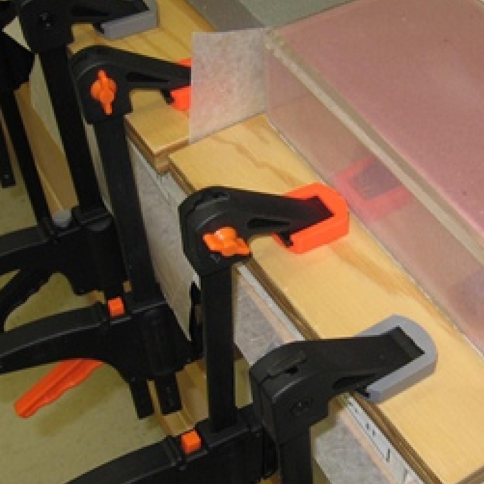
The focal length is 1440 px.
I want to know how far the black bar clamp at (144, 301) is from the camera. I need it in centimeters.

114.0 centimeters

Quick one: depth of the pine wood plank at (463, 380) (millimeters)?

899 millimeters

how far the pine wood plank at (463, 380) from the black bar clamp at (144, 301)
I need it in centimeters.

33.6 centimeters

